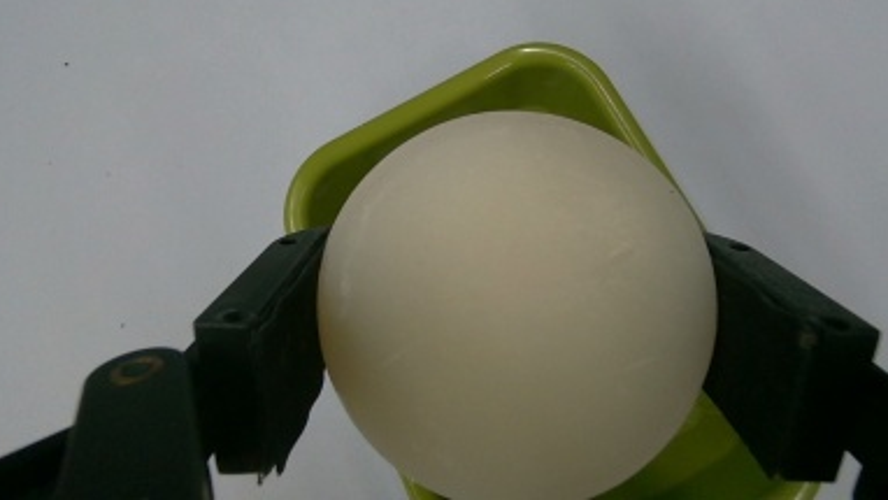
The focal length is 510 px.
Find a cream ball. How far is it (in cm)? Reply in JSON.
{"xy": [519, 284], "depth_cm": 7.1}
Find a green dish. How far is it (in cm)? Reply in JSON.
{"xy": [540, 77], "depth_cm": 13.4}
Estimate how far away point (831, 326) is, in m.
0.07
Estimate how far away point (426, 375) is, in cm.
7.3
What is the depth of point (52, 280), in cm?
16.7
